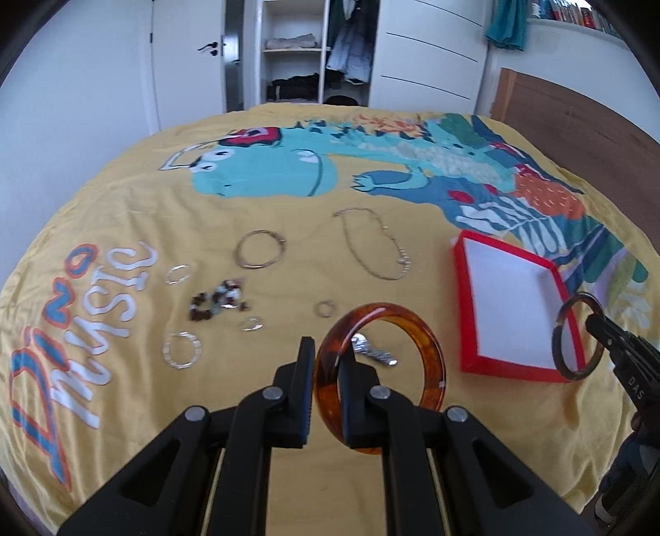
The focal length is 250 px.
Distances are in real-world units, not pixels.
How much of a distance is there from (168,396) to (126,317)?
4.91 inches

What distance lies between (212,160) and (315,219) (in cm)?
36.5

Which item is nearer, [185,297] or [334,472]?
[334,472]

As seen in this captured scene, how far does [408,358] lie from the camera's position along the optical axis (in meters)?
0.239

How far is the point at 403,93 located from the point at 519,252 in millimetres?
1363

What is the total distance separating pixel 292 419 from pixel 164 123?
8.016 ft

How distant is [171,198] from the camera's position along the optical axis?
40.7 centimetres

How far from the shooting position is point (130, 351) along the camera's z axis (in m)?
0.208

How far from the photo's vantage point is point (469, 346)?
0.747ft

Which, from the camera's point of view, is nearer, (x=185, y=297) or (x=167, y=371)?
(x=167, y=371)

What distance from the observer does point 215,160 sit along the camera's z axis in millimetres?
527

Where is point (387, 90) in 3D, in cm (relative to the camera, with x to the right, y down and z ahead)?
(35.8, -110.0, 115.9)

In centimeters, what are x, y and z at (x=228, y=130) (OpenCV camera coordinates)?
(-34.2, -51.2, 72.3)

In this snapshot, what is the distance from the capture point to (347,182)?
0.464 meters

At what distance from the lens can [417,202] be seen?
0.432 meters

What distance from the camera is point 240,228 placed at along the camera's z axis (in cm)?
35.9

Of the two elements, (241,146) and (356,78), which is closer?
(241,146)
